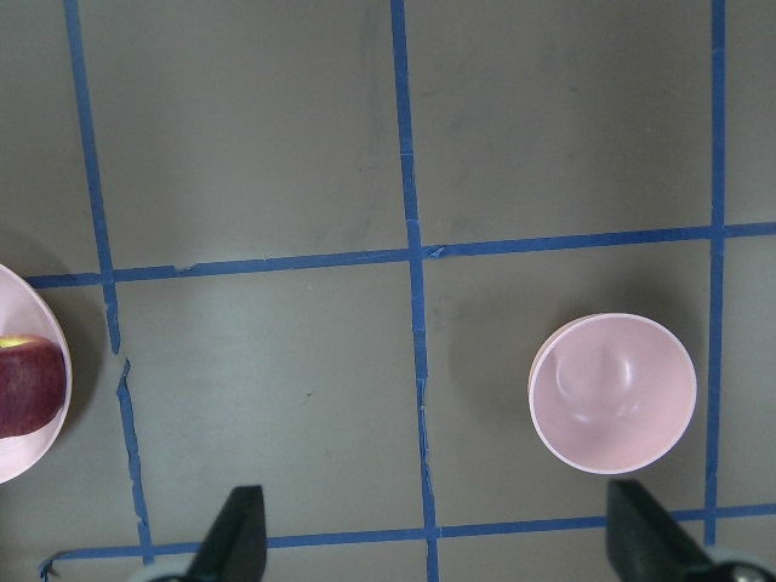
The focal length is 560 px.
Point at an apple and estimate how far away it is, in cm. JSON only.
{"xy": [33, 387], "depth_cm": 39.1}
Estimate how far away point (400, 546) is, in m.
0.470
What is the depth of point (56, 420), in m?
0.427
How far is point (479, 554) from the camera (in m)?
0.472
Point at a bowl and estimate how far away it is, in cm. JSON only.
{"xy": [612, 384], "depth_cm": 44.6}
